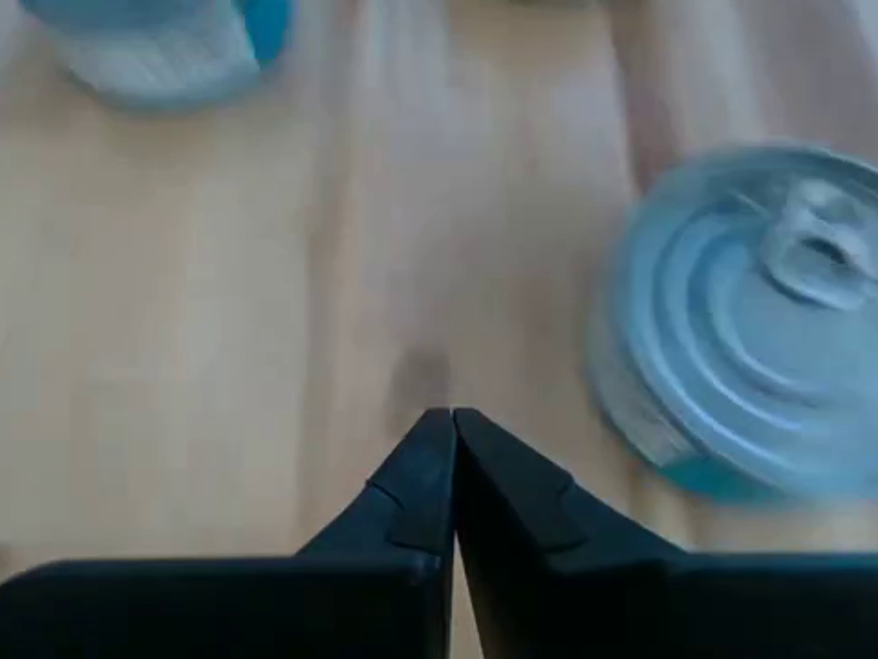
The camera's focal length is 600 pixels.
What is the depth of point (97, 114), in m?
0.20
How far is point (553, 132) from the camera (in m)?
0.19
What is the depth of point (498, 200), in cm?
17.9
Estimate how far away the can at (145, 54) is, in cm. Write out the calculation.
Physical size ≈ 6.7 cm
Edge pixels: (59, 54), (277, 54)
Apparent size = 277 - 59 = 218 px
Depth = focal length · physical size / apparent size = 600 · 6.7 / 218 = 18.4 cm
